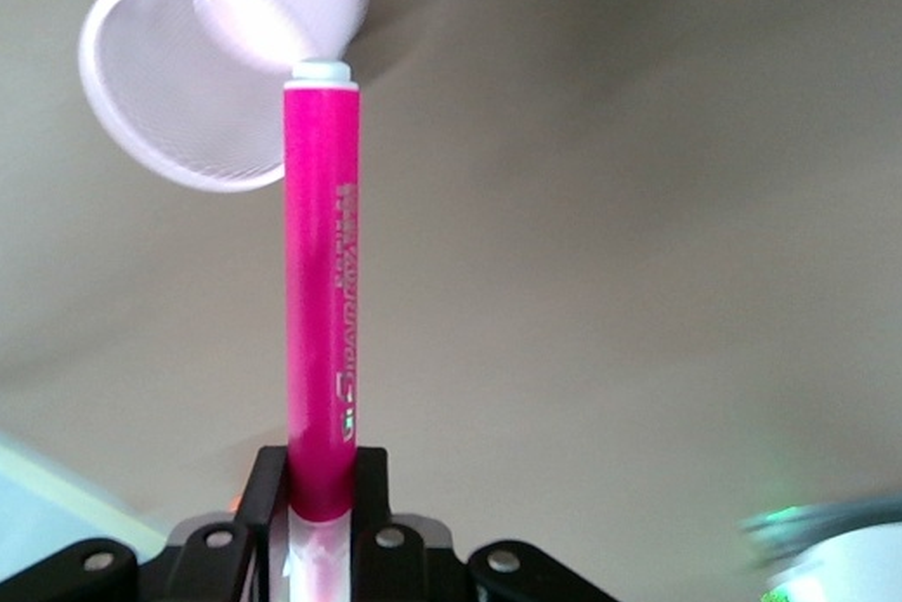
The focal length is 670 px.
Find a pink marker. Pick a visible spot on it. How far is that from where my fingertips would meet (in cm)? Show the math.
Where the fingertips would meet: pixel (320, 487), depth ≈ 16.4 cm
Pink marker: pixel (320, 94), depth ≈ 12.3 cm
Ahead = object depth - fingertip depth = 12.3 - 16.4 = -4.1 cm
Right of the fingertips ≈ 0.3 cm
Down from the fingertips ≈ -8.8 cm
Total distance = √(ahead² + right² + down²) = √((-4.1)² + 0.3² + (-8.8)²) = 9.7 cm
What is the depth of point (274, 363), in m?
0.507
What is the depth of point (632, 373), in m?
0.441
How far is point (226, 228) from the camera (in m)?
0.419
